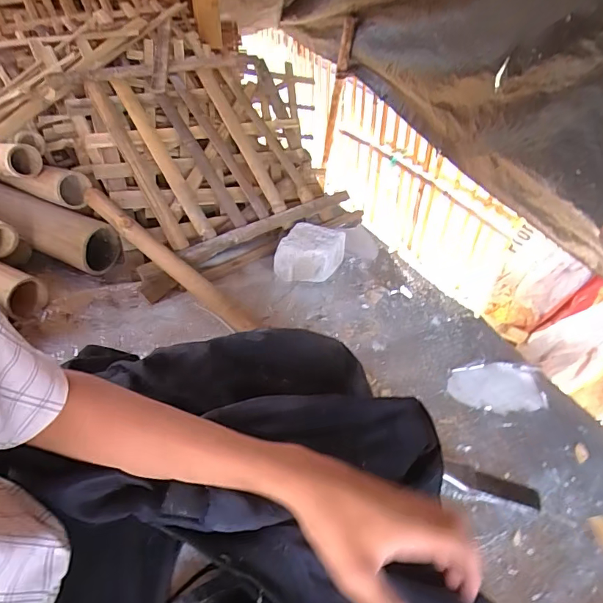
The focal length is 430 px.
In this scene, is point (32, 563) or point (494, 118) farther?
point (494, 118)

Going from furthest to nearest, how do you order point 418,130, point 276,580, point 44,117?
point 418,130
point 44,117
point 276,580

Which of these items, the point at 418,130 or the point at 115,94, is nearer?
the point at 115,94

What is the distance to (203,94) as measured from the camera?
1046 millimetres

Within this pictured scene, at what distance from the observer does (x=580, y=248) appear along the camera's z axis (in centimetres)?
109.4

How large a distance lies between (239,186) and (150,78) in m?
0.312

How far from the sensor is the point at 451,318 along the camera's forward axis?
0.858 metres

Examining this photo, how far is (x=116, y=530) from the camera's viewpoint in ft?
1.217

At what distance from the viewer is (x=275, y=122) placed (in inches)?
44.47

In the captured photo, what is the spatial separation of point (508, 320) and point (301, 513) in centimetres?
129.7

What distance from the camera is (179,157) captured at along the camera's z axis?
1.003m

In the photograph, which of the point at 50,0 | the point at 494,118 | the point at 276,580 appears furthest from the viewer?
the point at 494,118

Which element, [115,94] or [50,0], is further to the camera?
[50,0]

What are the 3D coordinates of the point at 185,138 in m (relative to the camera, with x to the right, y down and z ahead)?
(-0.269, -0.380, 0.993)

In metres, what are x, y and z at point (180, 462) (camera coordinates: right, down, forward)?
(-0.106, 0.142, 0.376)

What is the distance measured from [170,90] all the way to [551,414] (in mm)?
1068

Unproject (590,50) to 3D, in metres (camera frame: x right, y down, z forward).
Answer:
(0.639, -0.555, 0.941)

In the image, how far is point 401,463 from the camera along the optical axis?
1.547ft

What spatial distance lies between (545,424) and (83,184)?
94.2 centimetres

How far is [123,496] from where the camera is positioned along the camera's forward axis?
38.3 centimetres

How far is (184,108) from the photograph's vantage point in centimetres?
102.1

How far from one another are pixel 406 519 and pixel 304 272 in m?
0.594

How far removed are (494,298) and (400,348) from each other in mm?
824
